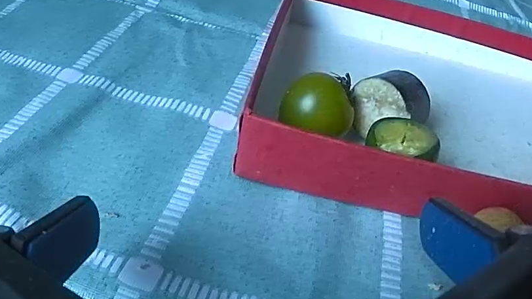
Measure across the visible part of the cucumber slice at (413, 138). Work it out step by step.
Real size ≈ 3.1 cm
Endpoints: (369, 128), (440, 144)
Size in pixels = √((440 − 369)² + (144 − 128)²) = 73 px
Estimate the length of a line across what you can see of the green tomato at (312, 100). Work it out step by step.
Real size ≈ 3.2 cm
Endpoints: (284, 94), (353, 110)
Size in pixels = √((353 − 284)² + (110 − 94)²) = 71 px
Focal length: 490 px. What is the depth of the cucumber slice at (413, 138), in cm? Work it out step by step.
Depth = focal length × real size / size in pixels = 490 × 3.1 / 73 = 20.8 cm
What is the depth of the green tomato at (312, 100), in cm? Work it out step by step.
Depth = focal length × real size / size in pixels = 490 × 3.2 / 71 = 22.1 cm
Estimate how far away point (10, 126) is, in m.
0.208
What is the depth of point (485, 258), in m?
0.100
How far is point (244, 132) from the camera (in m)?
0.193
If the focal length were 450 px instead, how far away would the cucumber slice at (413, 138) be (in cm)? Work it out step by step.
Depth = focal length × real size / size in pixels = 450 × 3.1 / 73 = 19.1 cm
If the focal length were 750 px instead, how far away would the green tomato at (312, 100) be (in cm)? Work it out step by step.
Depth = focal length × real size / size in pixels = 750 × 3.2 / 71 = 33.8 cm
